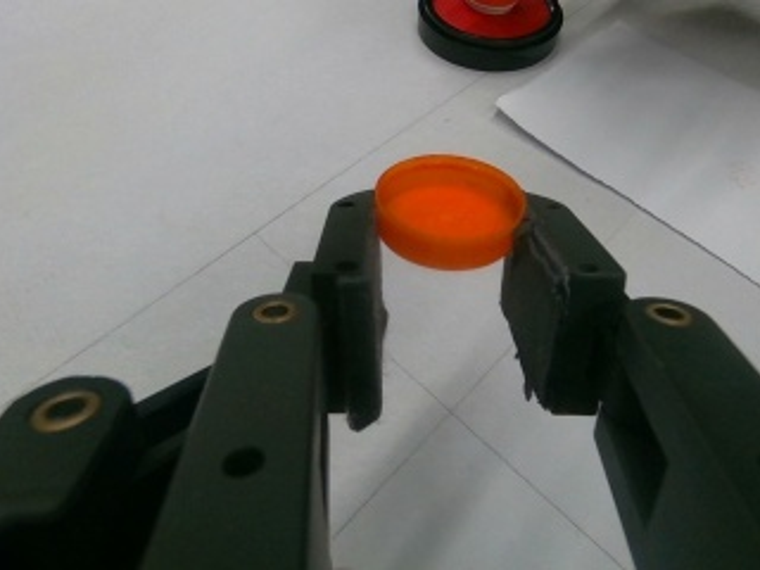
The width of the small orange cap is 3 cm.
